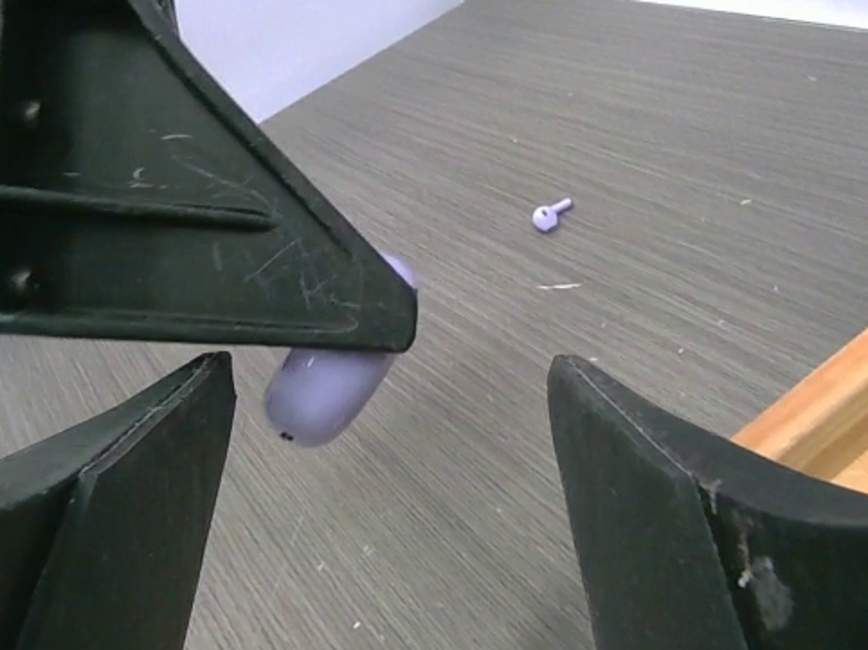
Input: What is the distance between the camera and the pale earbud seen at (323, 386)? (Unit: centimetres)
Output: 14.4 centimeters
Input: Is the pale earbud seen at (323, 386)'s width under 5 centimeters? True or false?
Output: true
